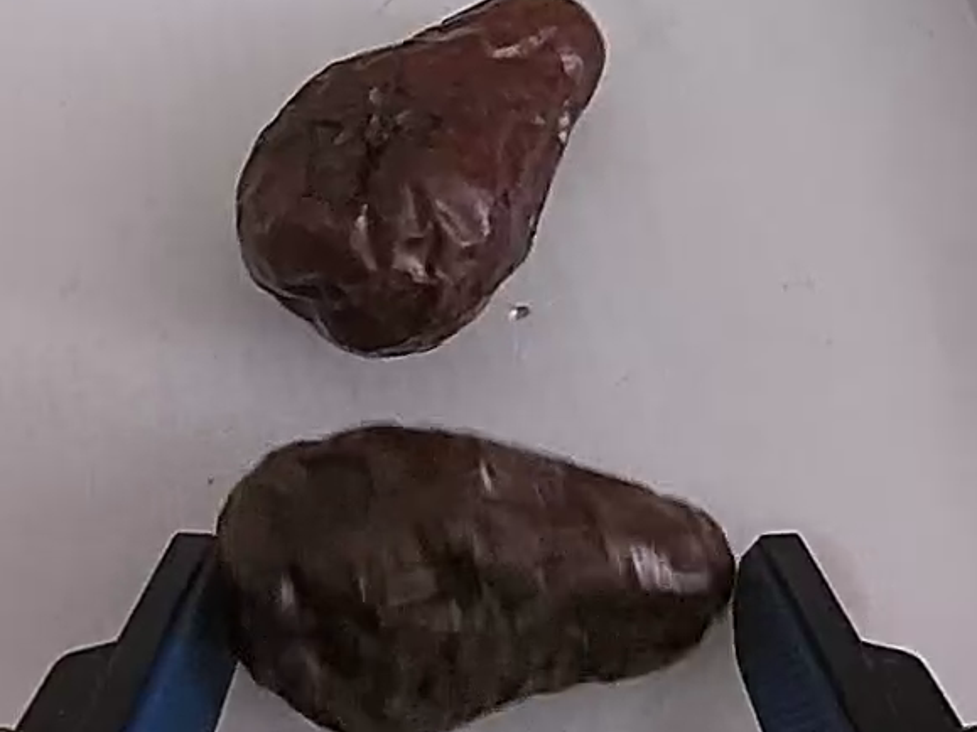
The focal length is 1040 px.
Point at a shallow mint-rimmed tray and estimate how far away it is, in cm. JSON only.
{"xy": [873, 269], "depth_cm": 14.1}
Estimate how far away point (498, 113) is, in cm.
11.8
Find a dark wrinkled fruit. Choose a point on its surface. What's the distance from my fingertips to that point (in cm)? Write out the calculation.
Where the fingertips would meet: pixel (488, 576), depth ≈ 12.9 cm
Dark wrinkled fruit: pixel (414, 581), depth ≈ 10.4 cm
Forward = object depth - fingertip depth = 10.4 - 12.9 = -2.5 cm
Right of the fingertips ≈ -0.8 cm
Down from the fingertips ≈ -0.6 cm
Total distance = √(forward² + right² + down²) = √((-2.5)² + (-0.8)² + (-0.6)²) = 2.7 cm
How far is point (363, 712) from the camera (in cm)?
10.5
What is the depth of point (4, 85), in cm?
14.7
